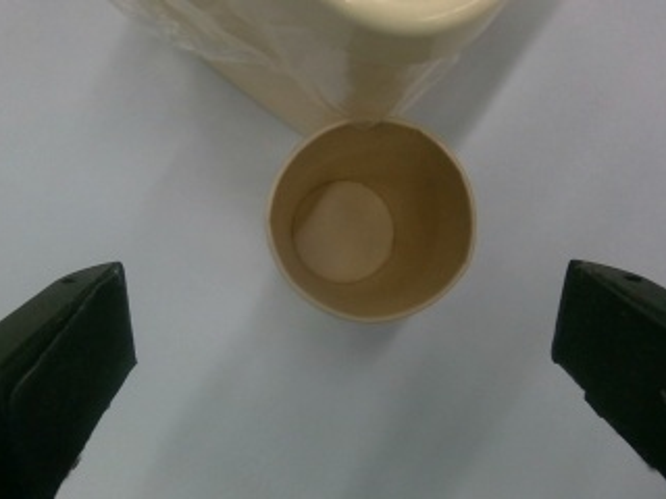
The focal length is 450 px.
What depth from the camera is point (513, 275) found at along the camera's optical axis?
24.4 centimetres

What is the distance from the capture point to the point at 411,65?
11.1 centimetres

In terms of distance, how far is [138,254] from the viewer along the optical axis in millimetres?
220

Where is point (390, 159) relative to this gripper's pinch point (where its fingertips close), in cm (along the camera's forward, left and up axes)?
(7.9, -2.2, 4.5)

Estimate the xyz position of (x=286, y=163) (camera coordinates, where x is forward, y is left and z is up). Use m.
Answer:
(0.152, 0.016, 0.029)

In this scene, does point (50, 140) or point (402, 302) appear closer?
point (402, 302)

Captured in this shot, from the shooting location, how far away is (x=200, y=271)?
224 mm

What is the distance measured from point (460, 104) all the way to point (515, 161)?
0.134ft

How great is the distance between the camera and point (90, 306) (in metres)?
0.07

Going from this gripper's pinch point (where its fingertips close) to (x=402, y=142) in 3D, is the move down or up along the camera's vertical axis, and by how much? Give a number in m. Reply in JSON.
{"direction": "up", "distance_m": 0.046}

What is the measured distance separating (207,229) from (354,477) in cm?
14.8

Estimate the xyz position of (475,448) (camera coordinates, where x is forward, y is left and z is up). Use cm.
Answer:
(24.1, -7.4, -10.4)

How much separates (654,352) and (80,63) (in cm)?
25.5

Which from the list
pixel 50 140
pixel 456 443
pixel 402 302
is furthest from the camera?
pixel 456 443

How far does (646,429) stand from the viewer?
0.08 m

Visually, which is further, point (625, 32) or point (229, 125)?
point (625, 32)

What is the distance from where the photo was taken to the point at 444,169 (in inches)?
6.60

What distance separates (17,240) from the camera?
0.21 m

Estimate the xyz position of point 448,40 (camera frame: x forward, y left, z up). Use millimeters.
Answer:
(101, -25, 46)

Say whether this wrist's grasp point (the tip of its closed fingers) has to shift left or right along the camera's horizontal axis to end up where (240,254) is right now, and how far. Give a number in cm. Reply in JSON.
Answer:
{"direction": "left", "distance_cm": 4.9}

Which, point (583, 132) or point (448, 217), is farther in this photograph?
point (583, 132)

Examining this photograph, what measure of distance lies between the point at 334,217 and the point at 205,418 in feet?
0.40

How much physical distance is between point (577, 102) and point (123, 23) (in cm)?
24.0

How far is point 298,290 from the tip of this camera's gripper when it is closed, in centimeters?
3.9

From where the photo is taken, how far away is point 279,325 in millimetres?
229

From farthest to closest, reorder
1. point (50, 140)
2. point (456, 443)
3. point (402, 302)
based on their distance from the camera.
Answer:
point (456, 443) > point (50, 140) > point (402, 302)
